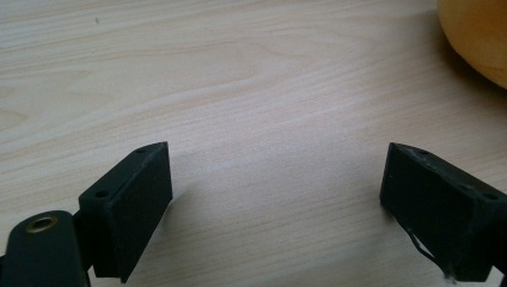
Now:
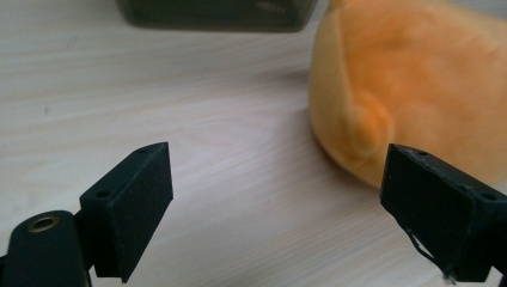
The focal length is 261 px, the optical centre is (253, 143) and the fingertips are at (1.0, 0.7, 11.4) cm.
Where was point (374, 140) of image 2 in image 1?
out of view
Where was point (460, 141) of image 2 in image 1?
out of view
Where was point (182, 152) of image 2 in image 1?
[246, 63]
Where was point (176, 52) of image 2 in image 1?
out of view
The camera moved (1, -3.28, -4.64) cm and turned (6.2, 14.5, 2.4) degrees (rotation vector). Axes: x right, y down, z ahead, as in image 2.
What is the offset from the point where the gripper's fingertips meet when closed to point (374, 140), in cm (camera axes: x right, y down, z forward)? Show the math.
In image 1: out of view, so can't triangulate
Depth ≈ 14.5 cm
Right of the camera = (x − centre x) × depth ÷ focal length = (374 − 253) × 14.5 ÷ 261 = 6.7 cm
Down from the camera = (y − centre y) × depth ÷ focal length = (140 − 143) × 14.5 ÷ 261 = -0.2 cm
From the fingertips = (right, down, depth) − fingertips = (6.7, -0.2, 14.5) − (1.0, 0.7, 11.4) = (5.7, -0.9, 3.1) cm
Between the fingers? no
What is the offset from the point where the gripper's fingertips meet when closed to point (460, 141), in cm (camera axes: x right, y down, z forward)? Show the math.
In image 1: out of view, so can't triangulate
Depth ≈ 14.4 cm
Right of the camera ≈ 11.6 cm
Down from the camera ≈ -0.1 cm
From the fingertips = (right, down, depth) − fingertips = (11.6, -0.1, 14.4) − (1.0, 0.7, 11.4) = (10.6, -0.8, 3.0) cm
Between the fingers? no
